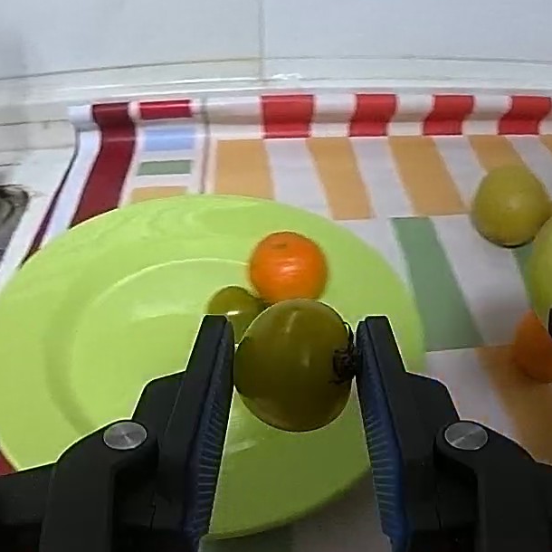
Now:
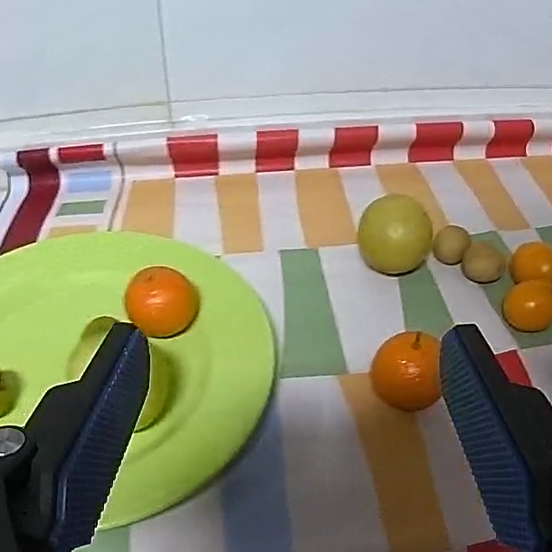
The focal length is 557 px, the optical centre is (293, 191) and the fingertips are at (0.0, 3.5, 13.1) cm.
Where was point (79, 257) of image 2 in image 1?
[182, 220]
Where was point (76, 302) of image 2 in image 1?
[189, 271]
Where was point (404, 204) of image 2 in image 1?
[520, 174]
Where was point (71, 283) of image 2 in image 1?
[181, 250]
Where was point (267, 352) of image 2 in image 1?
[411, 323]
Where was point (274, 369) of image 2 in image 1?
[421, 341]
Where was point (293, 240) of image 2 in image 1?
[402, 208]
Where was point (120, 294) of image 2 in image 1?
[243, 262]
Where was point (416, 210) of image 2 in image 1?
[531, 181]
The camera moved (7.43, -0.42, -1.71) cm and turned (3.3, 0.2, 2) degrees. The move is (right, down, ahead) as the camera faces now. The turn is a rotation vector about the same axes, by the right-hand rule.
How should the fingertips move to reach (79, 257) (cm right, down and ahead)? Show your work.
In image 1: (182, 220)
Lens distortion: too large to triangulate
Depth by eye ≈ 35.2 cm
Right of the camera ≈ -14.4 cm
Down from the camera ≈ 4.5 cm
Offset = (right, down, depth) − fingertips = (-14.4, 4.5, 35.2) − (0.0, 3.5, 13.1) = (-14.4, 1.0, 22.1) cm
Would the fingertips close on that exact spot? no
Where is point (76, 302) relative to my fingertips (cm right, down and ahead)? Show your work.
In image 1: (189, 271)
Lens distortion: too large to triangulate
Depth by eye ≈ 32.6 cm
Right of the camera ≈ -13.7 cm
Down from the camera ≈ 7.0 cm
Offset = (right, down, depth) − fingertips = (-13.7, 7.0, 32.6) − (0.0, 3.5, 13.1) = (-13.7, 3.5, 19.5) cm
Would the fingertips close on that exact spot? no
